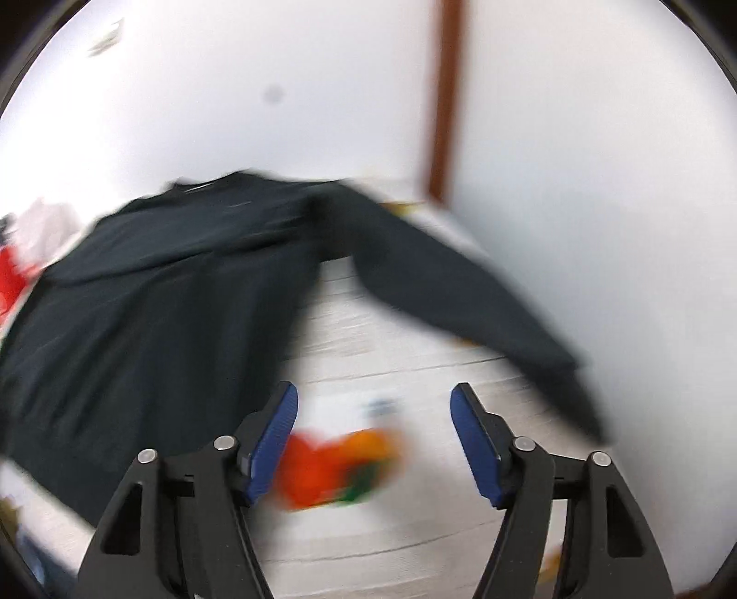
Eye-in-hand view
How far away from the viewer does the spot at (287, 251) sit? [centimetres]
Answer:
The spot at (287, 251) is at a depth of 31.5cm.
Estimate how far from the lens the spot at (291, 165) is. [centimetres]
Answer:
In this image, the depth of the spot at (291, 165) is roughly 55.4cm.
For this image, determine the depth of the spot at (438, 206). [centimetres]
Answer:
From where the picture was taken, the spot at (438, 206) is about 61.9cm away.
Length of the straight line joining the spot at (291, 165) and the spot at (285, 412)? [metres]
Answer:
Measured point to point, the spot at (291, 165) and the spot at (285, 412) are 0.603m apart.
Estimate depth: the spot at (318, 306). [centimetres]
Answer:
Seen from the camera, the spot at (318, 306) lies at a depth of 26.8cm.
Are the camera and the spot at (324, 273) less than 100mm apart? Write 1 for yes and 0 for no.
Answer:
0
